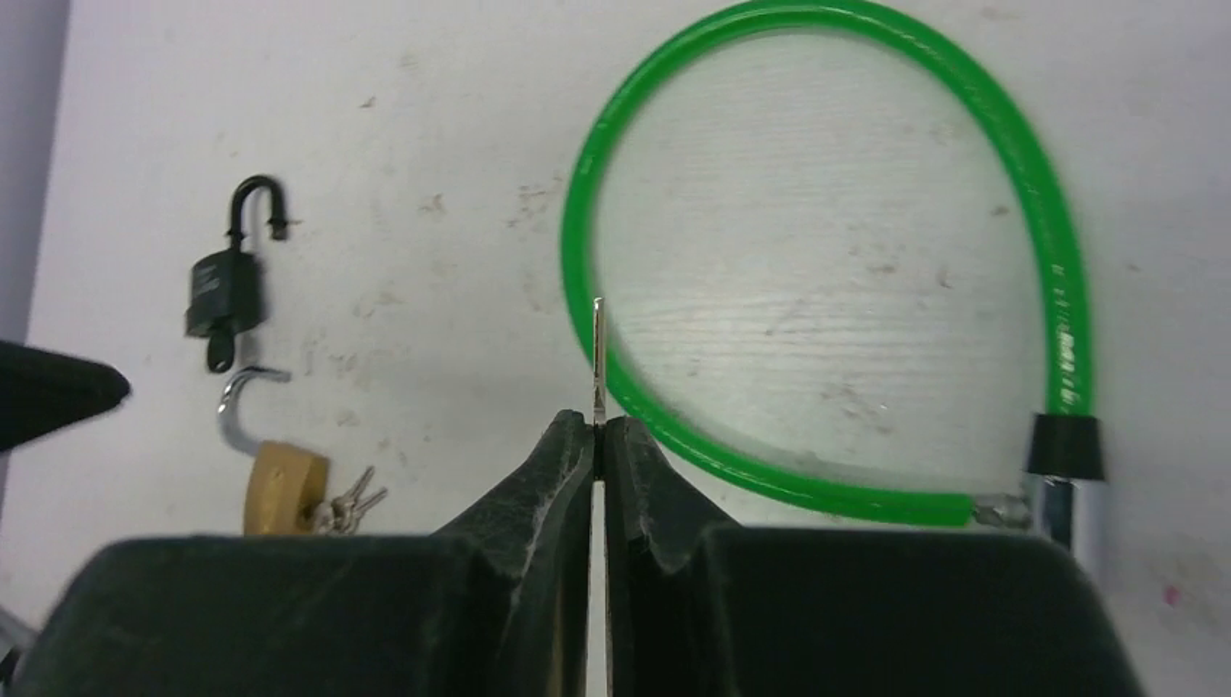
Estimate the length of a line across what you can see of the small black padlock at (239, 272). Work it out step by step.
Physical size ≈ 4.4 cm
Edge pixels: (198, 262), (262, 279)
Size in pixels = √((262 - 198)² + (279 - 262)²) = 66 px
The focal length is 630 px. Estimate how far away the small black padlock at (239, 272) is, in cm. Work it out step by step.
Depth = focal length · physical size / size in pixels = 630 · 4.4 / 66 = 42.0 cm
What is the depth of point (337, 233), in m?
0.391
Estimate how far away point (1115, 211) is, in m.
0.204
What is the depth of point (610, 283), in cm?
29.4
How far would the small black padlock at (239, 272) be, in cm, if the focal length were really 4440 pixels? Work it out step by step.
Depth = focal length · physical size / size in pixels = 4440 · 4.4 / 66 = 296.0 cm
